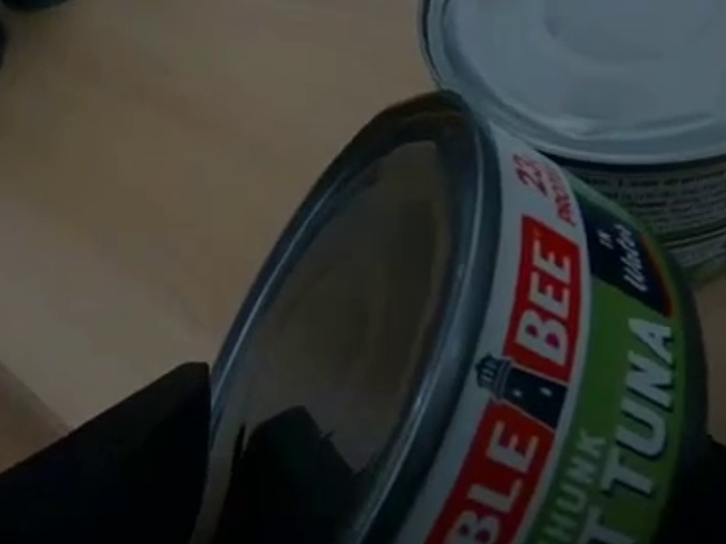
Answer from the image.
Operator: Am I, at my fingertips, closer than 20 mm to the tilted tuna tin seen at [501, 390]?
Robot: No
